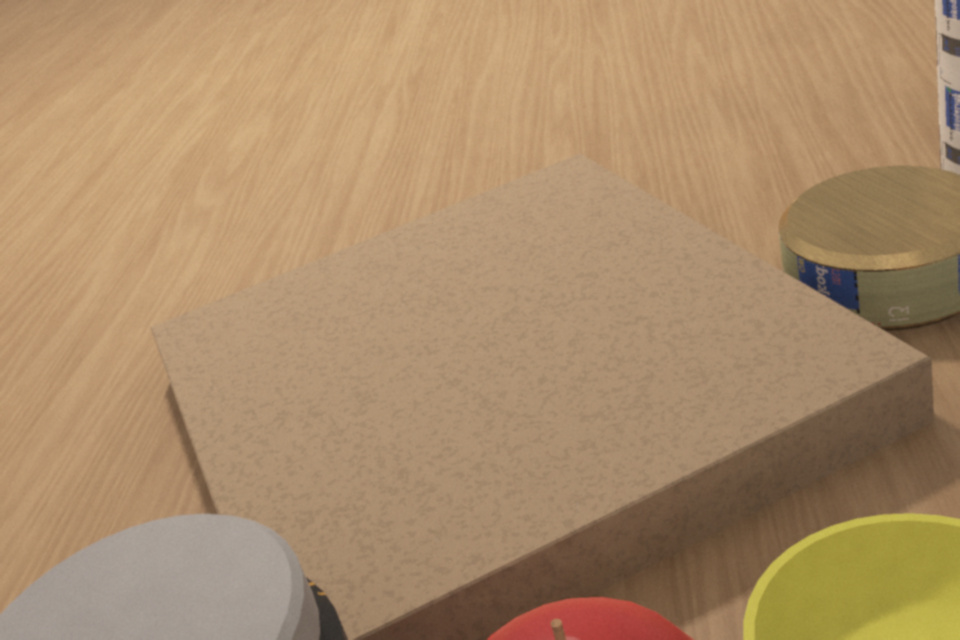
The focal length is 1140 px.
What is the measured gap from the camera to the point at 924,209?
0.46 m

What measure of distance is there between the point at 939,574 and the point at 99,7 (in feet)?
4.31

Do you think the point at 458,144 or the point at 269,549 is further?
the point at 458,144

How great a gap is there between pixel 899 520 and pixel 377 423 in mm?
189

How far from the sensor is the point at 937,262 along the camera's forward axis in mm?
430

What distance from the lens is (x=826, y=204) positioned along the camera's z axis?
478mm

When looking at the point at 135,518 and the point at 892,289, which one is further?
the point at 135,518

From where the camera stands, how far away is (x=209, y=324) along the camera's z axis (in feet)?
1.75

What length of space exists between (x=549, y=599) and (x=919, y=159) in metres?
0.33

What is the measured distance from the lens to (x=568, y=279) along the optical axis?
0.49 m

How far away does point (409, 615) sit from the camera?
1.117ft

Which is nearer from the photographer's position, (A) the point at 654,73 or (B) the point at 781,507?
(B) the point at 781,507

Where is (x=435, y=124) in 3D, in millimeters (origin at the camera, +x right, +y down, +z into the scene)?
(-30, -133, 773)

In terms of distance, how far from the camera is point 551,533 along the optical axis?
1.165 feet

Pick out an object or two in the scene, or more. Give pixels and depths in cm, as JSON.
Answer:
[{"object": "can", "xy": [879, 244], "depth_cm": 44.2}]

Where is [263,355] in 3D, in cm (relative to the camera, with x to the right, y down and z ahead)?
(-9.4, 1.5, 49.6)

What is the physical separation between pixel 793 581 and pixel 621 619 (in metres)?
0.08

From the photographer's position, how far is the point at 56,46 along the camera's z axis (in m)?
1.27
